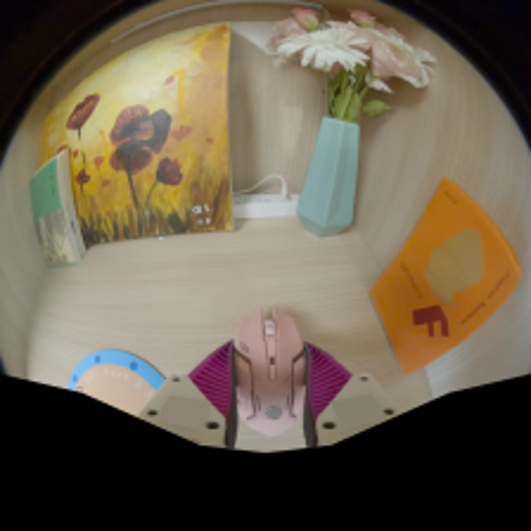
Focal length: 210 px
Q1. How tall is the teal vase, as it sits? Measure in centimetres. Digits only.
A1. 19.2

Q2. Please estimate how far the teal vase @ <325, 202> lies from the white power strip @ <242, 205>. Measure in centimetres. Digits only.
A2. 15.1

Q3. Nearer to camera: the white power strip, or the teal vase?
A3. teal vase

